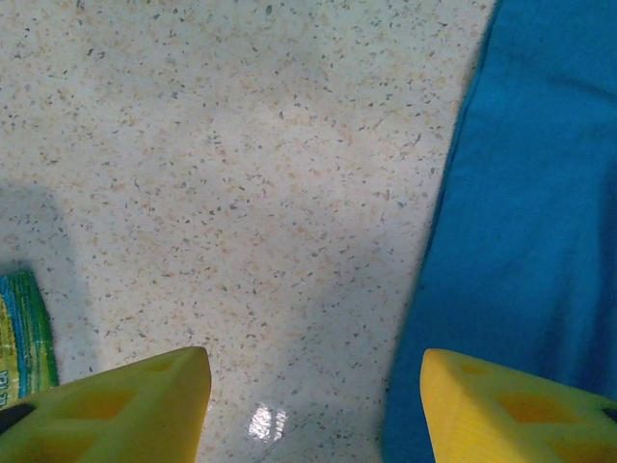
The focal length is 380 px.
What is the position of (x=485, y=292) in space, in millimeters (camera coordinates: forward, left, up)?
(211, -100, -35)

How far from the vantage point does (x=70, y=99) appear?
0.207 m

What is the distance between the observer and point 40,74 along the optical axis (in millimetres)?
206

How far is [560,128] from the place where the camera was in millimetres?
205

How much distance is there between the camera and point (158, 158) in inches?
8.24

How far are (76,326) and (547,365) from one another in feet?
0.895

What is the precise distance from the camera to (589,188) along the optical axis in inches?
8.17

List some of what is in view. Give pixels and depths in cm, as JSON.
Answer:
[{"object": "yellow-green snack packet", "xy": [21, 333], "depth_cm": 20.4}]

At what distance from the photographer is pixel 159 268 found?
8.41 inches

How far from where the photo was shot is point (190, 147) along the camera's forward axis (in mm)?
209

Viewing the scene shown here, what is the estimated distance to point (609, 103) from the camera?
0.203 metres

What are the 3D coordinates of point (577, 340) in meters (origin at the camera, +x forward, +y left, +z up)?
(0.213, -0.155, -0.063)

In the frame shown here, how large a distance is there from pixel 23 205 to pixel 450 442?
0.791 ft

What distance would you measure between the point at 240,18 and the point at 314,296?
0.523 ft

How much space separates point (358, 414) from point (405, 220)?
117 mm
